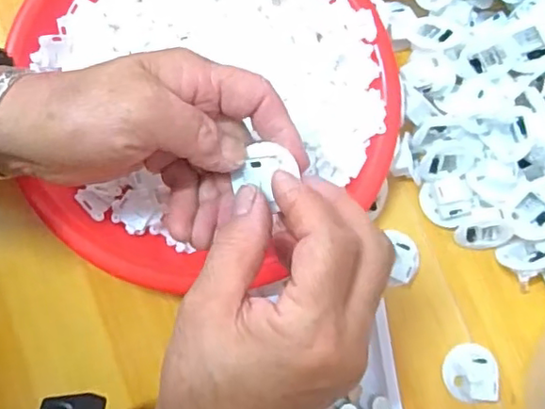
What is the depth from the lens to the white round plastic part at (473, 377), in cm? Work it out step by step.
Edge pixels: (470, 343), (470, 404)
Physical span parallel to the image plane ≈ 3.6 cm
Apparent span = 404 - 343 = 61 px
Focal length ≈ 590 px
Depth = focal length · physical span / apparent span = 590 · 3.6 / 61 = 34.8 cm
